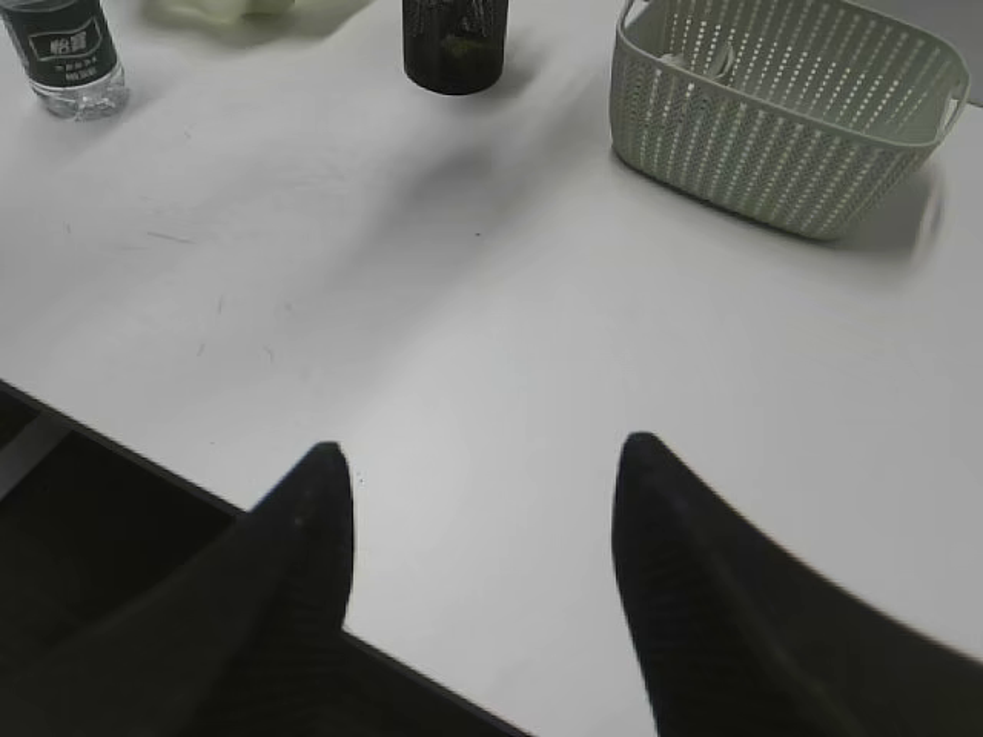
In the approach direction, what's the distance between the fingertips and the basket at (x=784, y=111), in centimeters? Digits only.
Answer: 33.6
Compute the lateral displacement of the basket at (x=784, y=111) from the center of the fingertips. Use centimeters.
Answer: right 17.3
